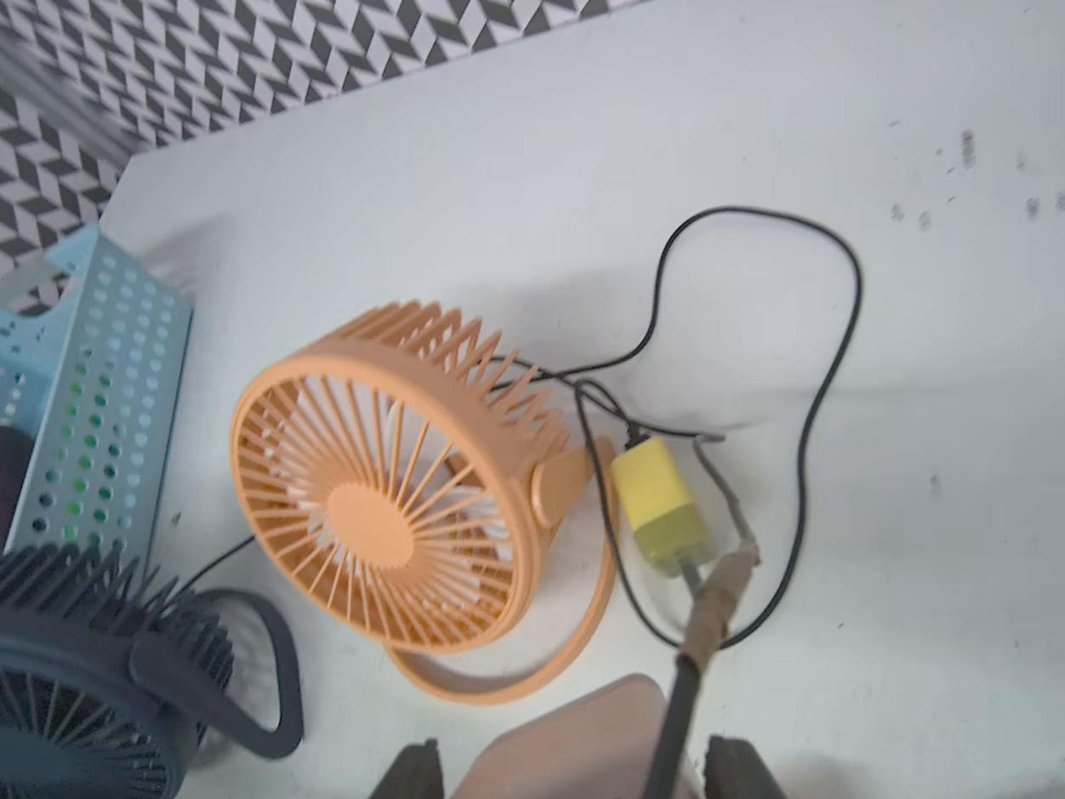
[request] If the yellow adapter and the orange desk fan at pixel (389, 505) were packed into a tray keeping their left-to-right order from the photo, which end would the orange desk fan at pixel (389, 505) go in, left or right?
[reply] Left
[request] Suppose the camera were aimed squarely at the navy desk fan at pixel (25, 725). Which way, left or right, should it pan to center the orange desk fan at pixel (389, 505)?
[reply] Right
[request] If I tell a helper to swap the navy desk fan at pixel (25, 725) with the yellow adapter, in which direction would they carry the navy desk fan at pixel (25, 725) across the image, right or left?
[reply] Right
